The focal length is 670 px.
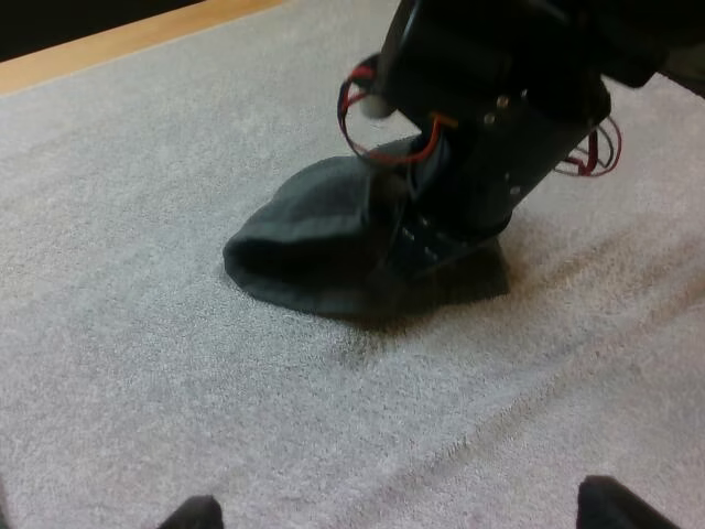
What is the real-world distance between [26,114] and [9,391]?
0.284 meters

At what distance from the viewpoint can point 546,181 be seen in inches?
22.83

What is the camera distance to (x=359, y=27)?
2.298 ft

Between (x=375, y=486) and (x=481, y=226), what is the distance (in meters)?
0.169

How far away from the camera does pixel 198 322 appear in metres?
0.476

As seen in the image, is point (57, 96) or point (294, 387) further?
point (57, 96)

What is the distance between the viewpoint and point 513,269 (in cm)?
51.6

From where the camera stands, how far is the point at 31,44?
0.571 metres

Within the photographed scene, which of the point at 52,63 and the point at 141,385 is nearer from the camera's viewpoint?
the point at 141,385

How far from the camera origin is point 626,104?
64.5 cm

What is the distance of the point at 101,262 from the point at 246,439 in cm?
18.6

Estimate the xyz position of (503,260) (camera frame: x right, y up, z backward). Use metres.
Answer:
(0.106, 0.012, -0.520)

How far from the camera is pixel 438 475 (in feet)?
1.350

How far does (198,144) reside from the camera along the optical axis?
580 millimetres

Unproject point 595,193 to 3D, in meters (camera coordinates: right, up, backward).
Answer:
(0.193, 0.070, -0.572)

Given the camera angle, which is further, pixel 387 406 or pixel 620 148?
pixel 620 148

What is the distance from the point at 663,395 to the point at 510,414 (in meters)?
0.107

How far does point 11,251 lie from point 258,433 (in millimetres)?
244

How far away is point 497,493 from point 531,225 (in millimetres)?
226

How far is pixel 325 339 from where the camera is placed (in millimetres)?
469

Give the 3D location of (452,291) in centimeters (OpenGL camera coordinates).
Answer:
(6.3, -1.1, -49.9)
